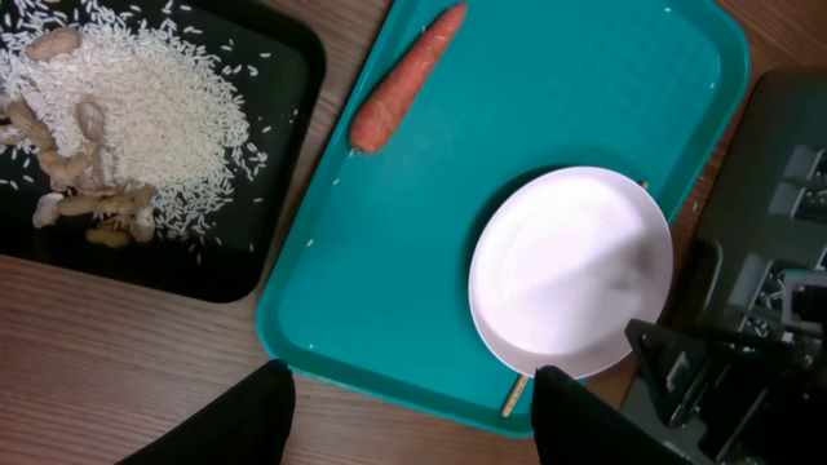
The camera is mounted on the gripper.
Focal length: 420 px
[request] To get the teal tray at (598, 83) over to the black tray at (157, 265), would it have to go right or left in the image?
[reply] Left
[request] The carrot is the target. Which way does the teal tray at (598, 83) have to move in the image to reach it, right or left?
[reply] Left
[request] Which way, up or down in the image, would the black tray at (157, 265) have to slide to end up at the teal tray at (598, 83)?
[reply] Up
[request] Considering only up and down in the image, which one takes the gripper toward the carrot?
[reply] Up
